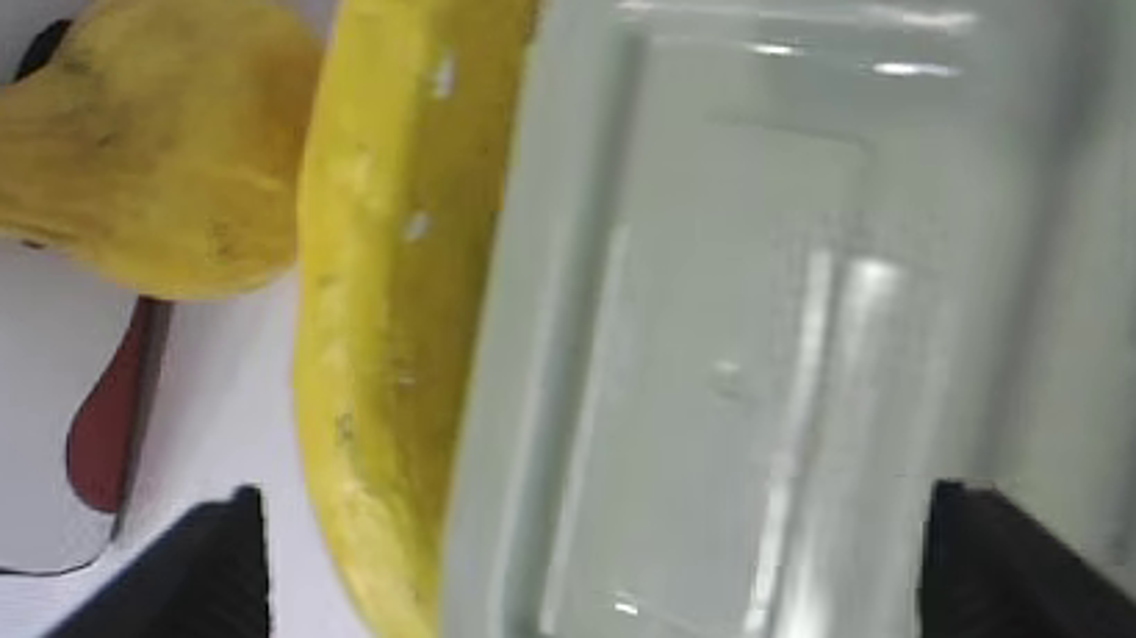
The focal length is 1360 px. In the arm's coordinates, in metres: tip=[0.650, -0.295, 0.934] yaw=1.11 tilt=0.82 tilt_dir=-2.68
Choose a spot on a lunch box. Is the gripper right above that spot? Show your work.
Lunch box: at (818, 370)
Going straight down, the gripper lands at: (887, 512)
Offset right in the image ≈ -0.009 m
Offset up in the image ≈ 0.017 m
Image right, in the arm's axes = (cos(yaw), sin(yaw)) = (cos(1.11), sin(1.11)) = (0.445, 0.896)
Image up, in the arm's axes = (-sin(yaw), cos(yaw)) = (-0.896, 0.445)
Move = offset right × image right + offset up × image up = -0.009 × (0.445, 0.896) + 0.017 × (-0.896, 0.445) = (-0.019, 0.000) m
Target = tip + move = (0.650, -0.295) + (-0.019, 0.000) = (0.631, -0.295) m
Length of the move = √((-0.019)² + 0.000²) = 0.019 m
Lined up (within 0.02 m)? 0.019 < 0.02, so yes
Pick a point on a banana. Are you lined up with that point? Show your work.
Banana: at (414, 178)
Going straight down, the gripper lands at: (887, 512)
Offset right in the image ≈ -0.117 m
Offset up in the image ≈ 0.051 m
Image right, in the arm's axes = (cos(yaw), sin(yaw)) = (cos(1.11), sin(1.11)) = (0.445, 0.896)
Image up, in the arm's axes = (-sin(yaw), cos(yaw)) = (-0.896, 0.445)
Move = offset right × image right + offset up × image up = -0.117 × (0.445, 0.896) + 0.051 × (-0.896, 0.445) = (-0.098, -0.082) m
Target = tip + move = (0.650, -0.295) + (-0.098, -0.082) = (0.552, -0.377) m
Length of the move = √((-0.098)² + (-0.082)²) = 0.128 m
Lined up (within 0.02 m)? 0.128 ≥ 0.02, so no
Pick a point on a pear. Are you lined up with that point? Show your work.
Pear: at (134, 137)
Going straight down, the gripper lands at: (887, 512)
Offset right in the image ≈ -0.172 m
Offset up in the image ≈ 0.062 m
Image right, in the arm's axes = (cos(yaw), sin(yaw)) = (cos(1.11), sin(1.11)) = (0.445, 0.896)
Image up, in the arm's axes = (-sin(yaw), cos(yaw)) = (-0.896, 0.445)
Move = offset right × image right + offset up × image up = -0.172 × (0.445, 0.896) + 0.062 × (-0.896, 0.445) = (-0.132, -0.127) m
Target = tip + move = (0.650, -0.295) + (-0.132, -0.127) = (0.518, -0.422) m
Length of the move = √((-0.132)² + (-0.127)²) = 0.183 m
Lined up (within 0.02 m)? 0.183 ≥ 0.02, so no
